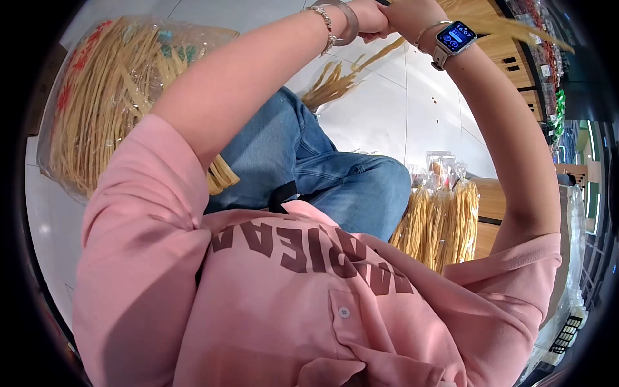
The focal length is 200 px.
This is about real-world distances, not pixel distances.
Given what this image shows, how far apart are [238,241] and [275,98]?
13.24 inches

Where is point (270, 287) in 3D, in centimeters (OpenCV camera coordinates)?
(-4.0, 7.5, 13.9)

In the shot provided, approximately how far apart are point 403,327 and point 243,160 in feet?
1.18

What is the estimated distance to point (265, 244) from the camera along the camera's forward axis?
16.8 centimetres

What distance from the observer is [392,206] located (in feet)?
1.57

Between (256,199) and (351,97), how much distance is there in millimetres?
576

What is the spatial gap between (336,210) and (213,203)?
0.887ft

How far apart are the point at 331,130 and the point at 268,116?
1.222 feet

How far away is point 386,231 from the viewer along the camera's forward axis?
47.6 cm

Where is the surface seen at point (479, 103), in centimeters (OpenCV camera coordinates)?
(15.0, -8.4, 13.0)

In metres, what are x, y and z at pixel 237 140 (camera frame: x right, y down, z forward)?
(-0.164, -0.100, 0.351)

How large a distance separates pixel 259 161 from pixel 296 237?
208 millimetres

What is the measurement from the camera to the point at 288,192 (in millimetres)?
425

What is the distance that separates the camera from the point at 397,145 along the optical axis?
838 millimetres

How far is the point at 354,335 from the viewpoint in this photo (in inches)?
5.26

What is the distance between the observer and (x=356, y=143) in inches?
29.73

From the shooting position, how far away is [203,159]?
137mm

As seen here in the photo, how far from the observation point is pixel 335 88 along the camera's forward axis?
0.43 metres
